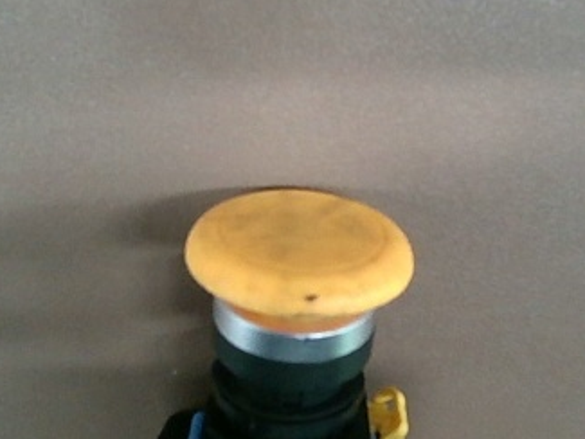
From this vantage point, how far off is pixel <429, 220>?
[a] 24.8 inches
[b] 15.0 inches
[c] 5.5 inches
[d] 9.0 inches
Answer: [c] 5.5 inches
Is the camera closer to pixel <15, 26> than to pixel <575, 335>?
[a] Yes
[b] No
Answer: [a] Yes
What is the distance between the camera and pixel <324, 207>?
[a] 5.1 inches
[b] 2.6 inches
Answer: [a] 5.1 inches
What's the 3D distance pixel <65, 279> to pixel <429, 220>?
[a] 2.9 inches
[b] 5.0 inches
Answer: [a] 2.9 inches
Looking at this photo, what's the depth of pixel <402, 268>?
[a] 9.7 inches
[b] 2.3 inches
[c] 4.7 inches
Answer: [c] 4.7 inches
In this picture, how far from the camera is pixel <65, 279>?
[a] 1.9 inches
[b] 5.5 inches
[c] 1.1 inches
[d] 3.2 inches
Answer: [b] 5.5 inches
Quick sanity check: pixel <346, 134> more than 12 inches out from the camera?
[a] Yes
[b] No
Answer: [b] No
